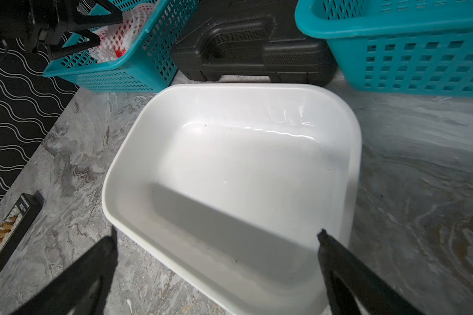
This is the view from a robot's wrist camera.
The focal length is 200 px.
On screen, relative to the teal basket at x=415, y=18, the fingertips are lower.
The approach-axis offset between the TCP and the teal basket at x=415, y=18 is 6.5 centimetres.
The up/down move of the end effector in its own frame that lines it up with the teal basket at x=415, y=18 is 9.0 centimetres up.
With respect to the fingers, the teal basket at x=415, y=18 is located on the right.
